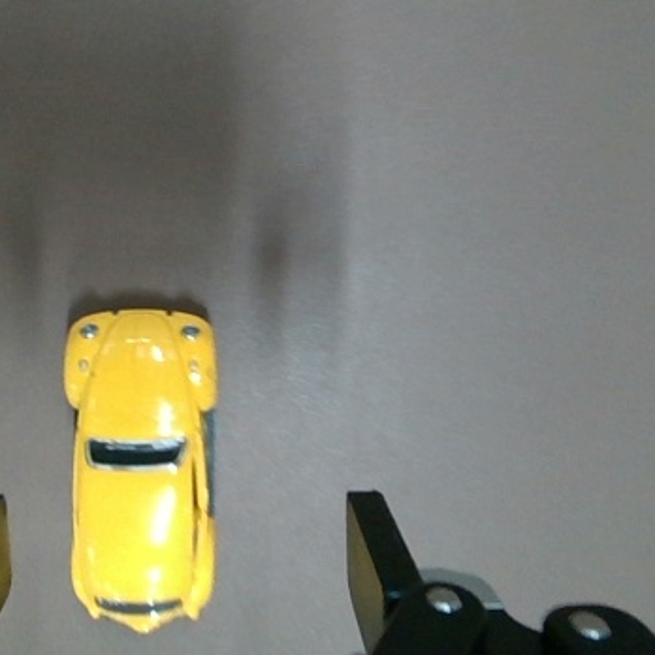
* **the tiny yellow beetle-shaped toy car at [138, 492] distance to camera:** 8 inches
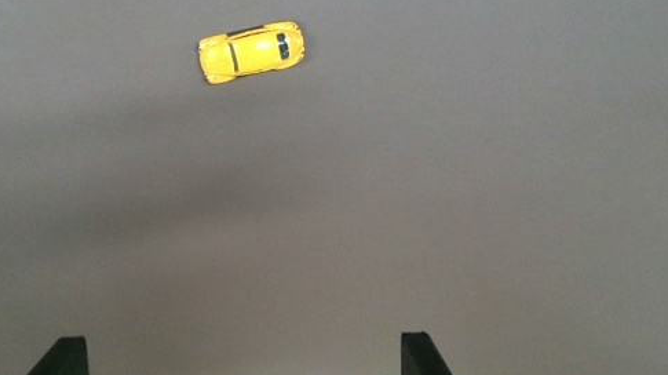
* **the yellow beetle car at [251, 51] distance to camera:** 20 inches
